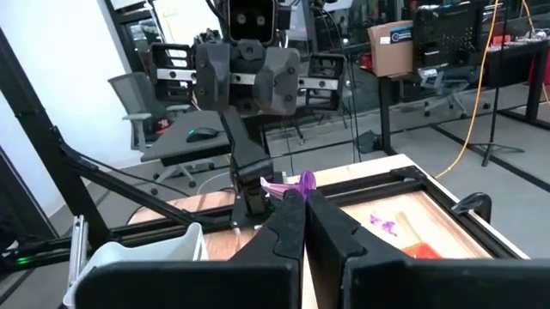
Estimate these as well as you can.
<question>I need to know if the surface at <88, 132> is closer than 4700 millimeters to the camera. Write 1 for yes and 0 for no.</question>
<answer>1</answer>
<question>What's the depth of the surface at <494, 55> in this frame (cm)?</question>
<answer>About 201.9 centimeters</answer>
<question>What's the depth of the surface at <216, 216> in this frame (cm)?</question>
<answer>About 65.6 centimeters</answer>
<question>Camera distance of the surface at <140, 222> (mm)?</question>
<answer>About 679 millimeters</answer>
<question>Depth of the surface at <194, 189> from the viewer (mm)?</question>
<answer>About 2659 millimeters</answer>
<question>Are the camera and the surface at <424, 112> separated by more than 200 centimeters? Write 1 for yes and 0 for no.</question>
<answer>1</answer>
